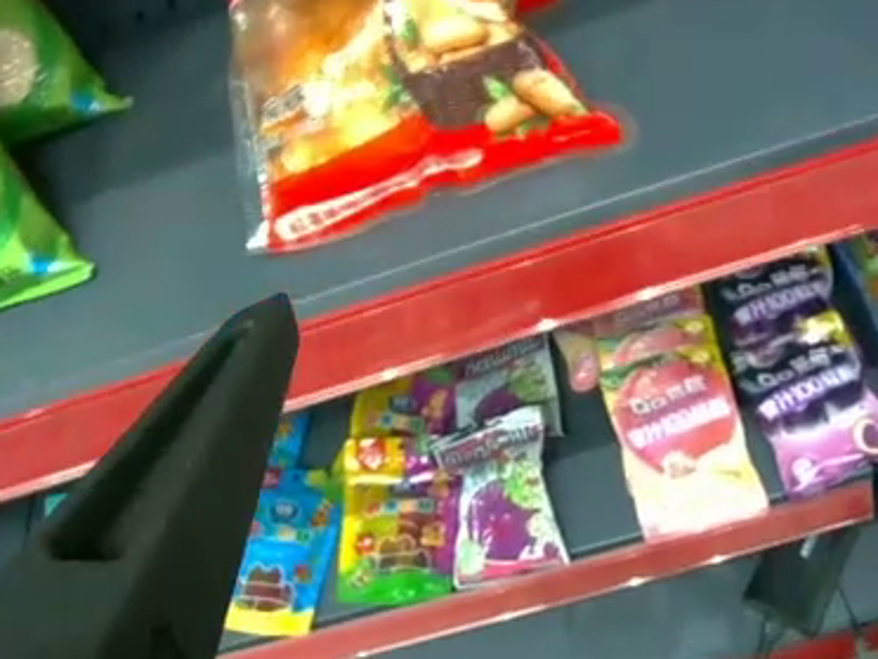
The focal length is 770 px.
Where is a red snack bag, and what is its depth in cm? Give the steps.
Pixel: (409, 98)
Opposite edges: (237, 88), (548, 50)
Apparent span = √((548 − 237)² + (88 − 50)²) = 313 px
True span ≈ 15.2 cm
Distance = focal length × true span ÷ apparent span = 770 × 15.2 ÷ 313 = 37.4 cm
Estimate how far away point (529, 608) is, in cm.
70.2
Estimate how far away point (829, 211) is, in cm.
34.1
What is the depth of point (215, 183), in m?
0.417
